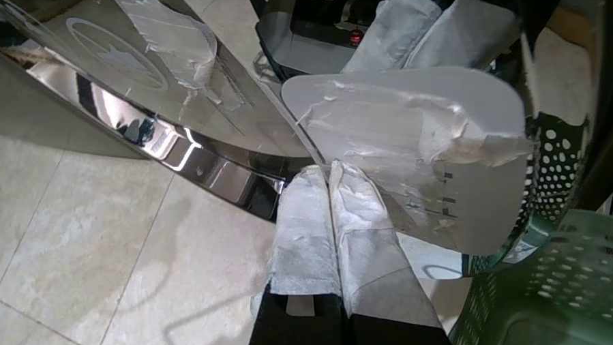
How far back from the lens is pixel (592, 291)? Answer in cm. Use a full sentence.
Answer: Along the camera's viewing axis, pixel (592, 291) is 49.9 cm out.
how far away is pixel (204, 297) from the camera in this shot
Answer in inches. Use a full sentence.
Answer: The camera is separated from pixel (204, 297) by 30.4 in.
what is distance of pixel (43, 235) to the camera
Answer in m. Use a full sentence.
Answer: Pixel (43, 235) appears at a camera distance of 0.963 m.
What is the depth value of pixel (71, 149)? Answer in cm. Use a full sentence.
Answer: Pixel (71, 149) lies at roughly 100.2 cm from the camera.
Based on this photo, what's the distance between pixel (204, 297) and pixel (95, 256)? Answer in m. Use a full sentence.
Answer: distance from pixel (204, 297) to pixel (95, 256) is roughly 0.283 m
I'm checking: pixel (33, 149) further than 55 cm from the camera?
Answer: yes
